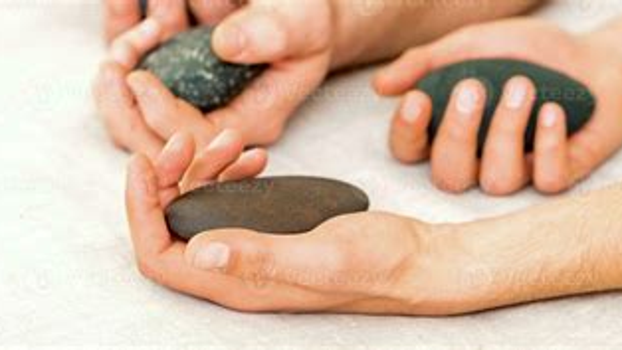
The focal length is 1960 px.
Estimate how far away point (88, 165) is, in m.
0.98
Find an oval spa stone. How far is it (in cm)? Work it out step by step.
Location: (264, 206)
Edges: (165, 214), (367, 198)
Apparent size = √((367 - 165)² + (214 - 198)²) = 203 px
Real size ≈ 9.0 cm
Distance from the camera = focal length × real size / apparent size = 1960 × 9.0 / 203 = 86.9 cm
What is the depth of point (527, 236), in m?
0.88
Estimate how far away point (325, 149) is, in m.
1.02
